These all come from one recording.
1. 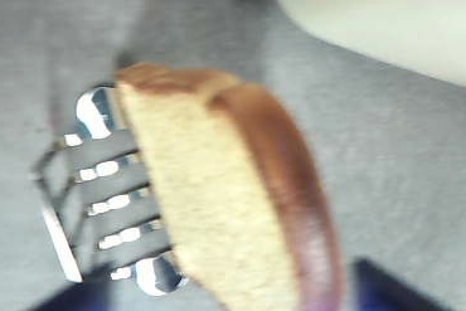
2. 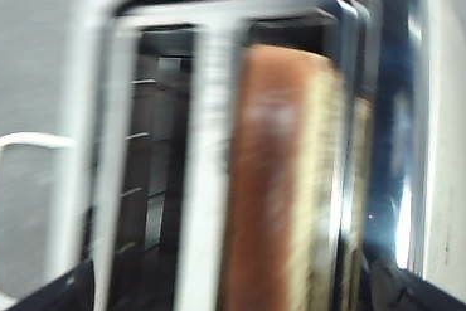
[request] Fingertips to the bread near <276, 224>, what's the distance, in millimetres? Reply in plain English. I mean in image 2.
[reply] That's about 45 millimetres.
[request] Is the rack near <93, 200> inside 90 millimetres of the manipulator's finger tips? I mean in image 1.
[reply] no
